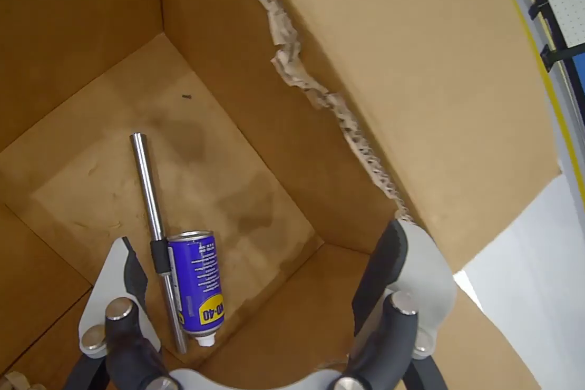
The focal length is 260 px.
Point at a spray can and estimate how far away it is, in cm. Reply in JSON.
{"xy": [193, 257], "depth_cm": 22.7}
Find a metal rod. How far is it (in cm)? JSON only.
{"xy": [139, 143], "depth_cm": 23.9}
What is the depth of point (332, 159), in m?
0.180
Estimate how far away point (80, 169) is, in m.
0.231
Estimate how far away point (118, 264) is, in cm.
10.1
